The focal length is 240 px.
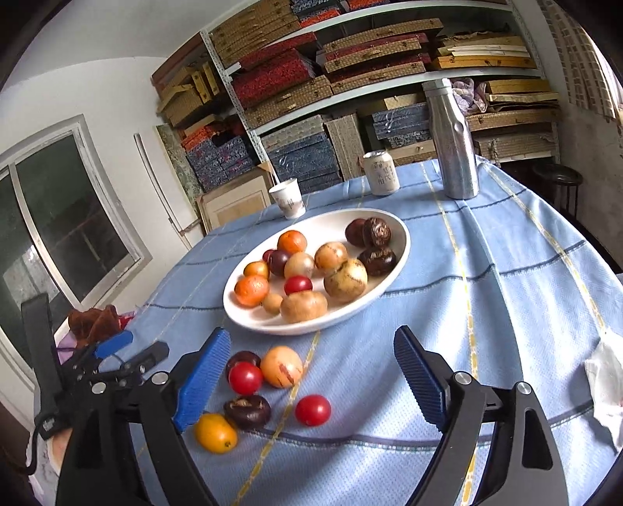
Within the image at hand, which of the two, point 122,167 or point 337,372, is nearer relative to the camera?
point 337,372

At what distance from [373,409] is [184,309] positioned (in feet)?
1.261

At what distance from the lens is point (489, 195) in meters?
0.316

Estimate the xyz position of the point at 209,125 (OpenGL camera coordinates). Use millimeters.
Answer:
(-762, 1030, -1428)

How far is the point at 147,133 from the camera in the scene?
1.180m

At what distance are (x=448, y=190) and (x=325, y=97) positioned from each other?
1.043 metres

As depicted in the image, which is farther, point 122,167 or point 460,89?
point 122,167

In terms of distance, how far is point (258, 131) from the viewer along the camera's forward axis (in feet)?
4.132

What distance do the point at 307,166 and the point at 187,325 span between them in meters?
1.225

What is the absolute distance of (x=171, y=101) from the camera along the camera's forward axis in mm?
1196

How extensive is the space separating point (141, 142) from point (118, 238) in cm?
66.7

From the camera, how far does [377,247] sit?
0.274 metres

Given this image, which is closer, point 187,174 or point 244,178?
point 244,178

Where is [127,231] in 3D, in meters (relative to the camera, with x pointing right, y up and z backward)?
(-1.169, 0.212, -1.171)

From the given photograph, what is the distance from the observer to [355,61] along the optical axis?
0.877m

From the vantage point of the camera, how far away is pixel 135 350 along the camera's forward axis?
34.2cm

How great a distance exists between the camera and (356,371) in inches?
7.37

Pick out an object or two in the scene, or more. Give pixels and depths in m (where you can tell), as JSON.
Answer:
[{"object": "white bowl", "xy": [368, 288]}, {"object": "yellow fruit", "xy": [215, 433], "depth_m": 0.145}, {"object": "tabletop", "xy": [506, 273], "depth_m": 0.191}, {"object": "cherry tomato", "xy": [312, 410], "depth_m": 0.150}]
